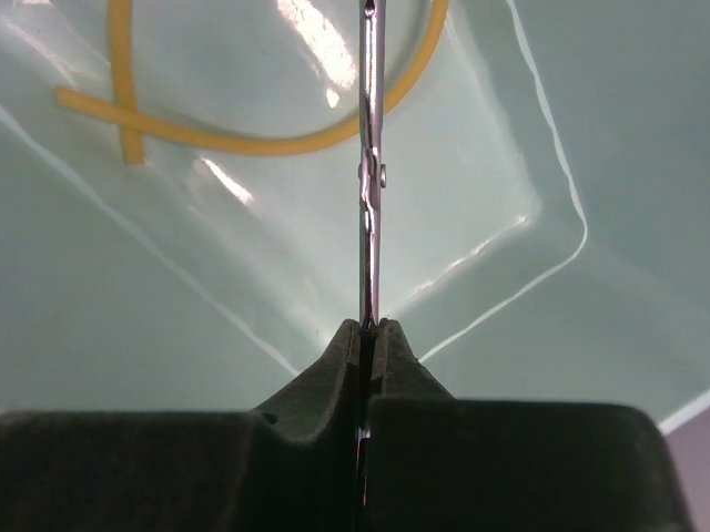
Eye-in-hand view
Quick one: depth of pixel x=174, y=223? Tell me briefly. -> Estimated at 24.3cm.
Pixel x=94, y=112 is how far from the camera? Tell me briefly. -> Depth: 20.8cm.
Out of pixel x=655, y=356 and pixel x=548, y=511, which is closer in? Answer in a sentence. -> Pixel x=548, y=511 is the nearer one.
farther from camera: pixel x=280, y=282 than pixel x=622, y=81? -> Yes
Along the viewing direction, how far away is pixel x=326, y=484? Tell me briefly. -> About 5.5cm.
I need the actual distance from pixel x=655, y=356 to pixel x=280, y=282, not the on-screen one. Answer in a sentence. -> It's about 19.6cm.
